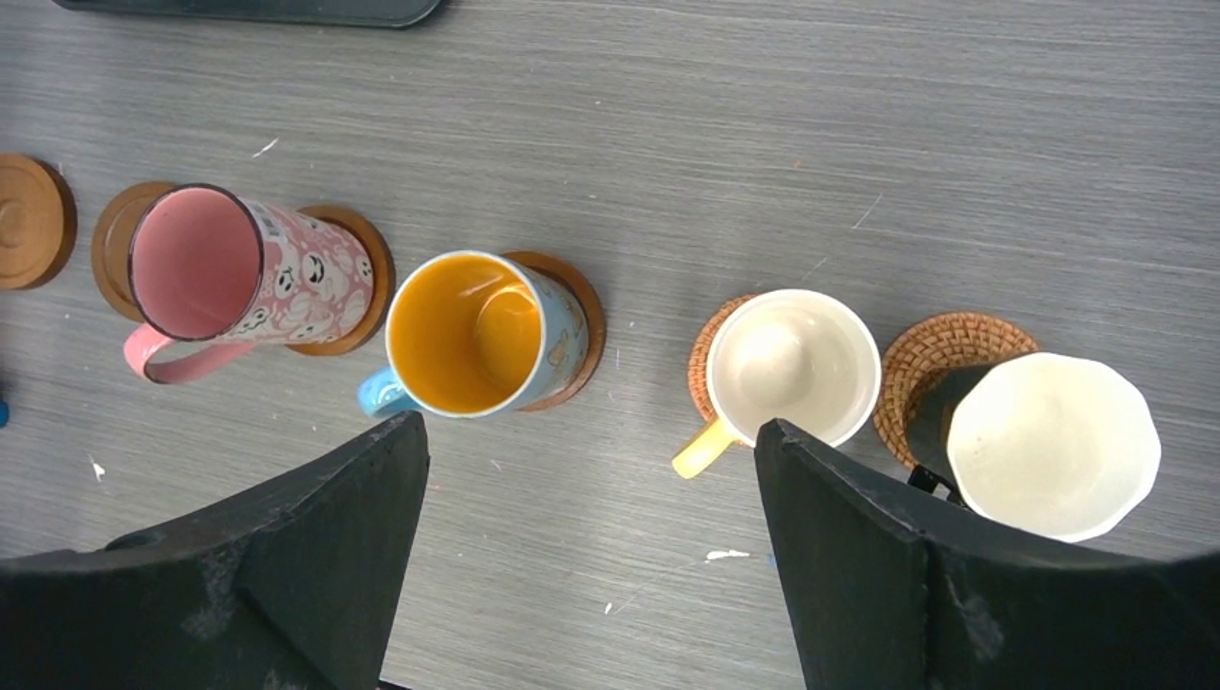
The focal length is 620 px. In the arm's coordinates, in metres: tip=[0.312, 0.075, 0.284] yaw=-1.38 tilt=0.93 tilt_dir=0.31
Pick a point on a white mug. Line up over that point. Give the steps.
White mug: at (794, 358)
Spot straight below the gripper: (663, 396)
Gap right in the picture ≈ 0.076 m
Gap up in the picture ≈ 0.022 m
Picture right, in the arm's axes = (cos(yaw), sin(yaw)) = (cos(-1.38), sin(-1.38)) = (0.190, -0.982)
Picture up, in the arm's axes = (-sin(yaw), cos(yaw)) = (0.982, 0.190)
Move = gap right · picture right + gap up · picture up = 0.076 · (0.190, -0.982) + 0.022 · (0.982, 0.190) = (0.036, -0.070) m
Target = tip + move = (0.312, 0.075) + (0.036, -0.070) = (0.348, 0.005) m
Distance to move = √(0.036² + (-0.070)²) = 0.079 m
Lined up before the move (within 0.02 m)? 0.079 ≥ 0.02, so no
